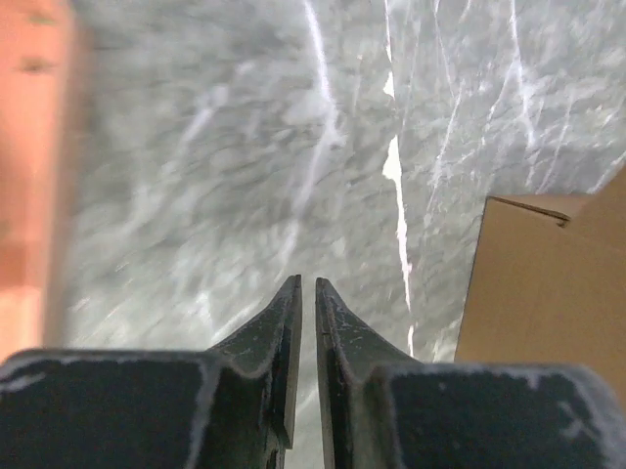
how far away is point (x=461, y=152) from the camera in this shot
Use inches. Answer in JSON. Answer: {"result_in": 8.1}
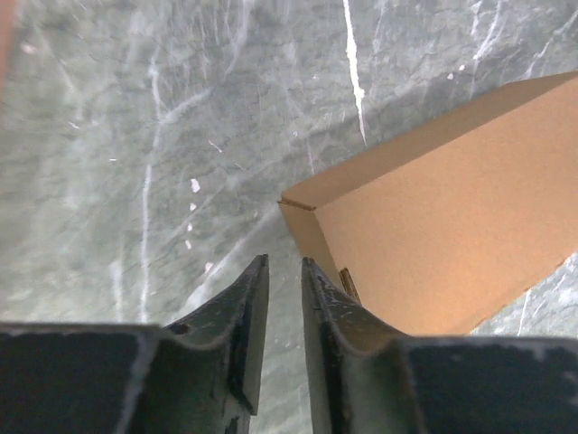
how far away is point (x=515, y=269) from the camera in this shot
Use inches. Answer in JSON. Answer: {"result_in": 7.5}
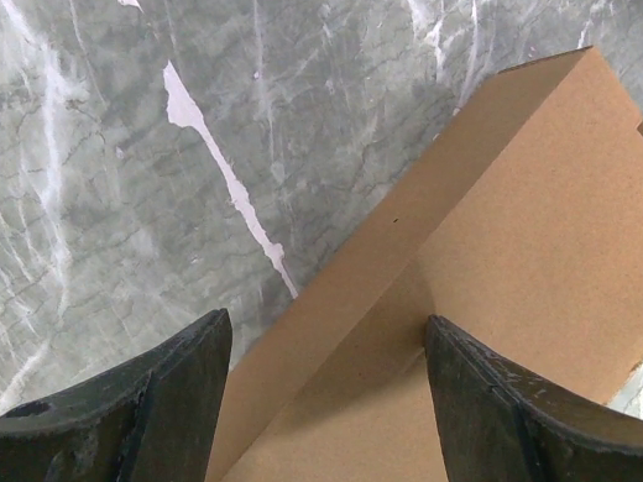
how far away is point (x=46, y=315) from the camera in this shot
Use inches. Answer in JSON. Answer: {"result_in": 6.6}
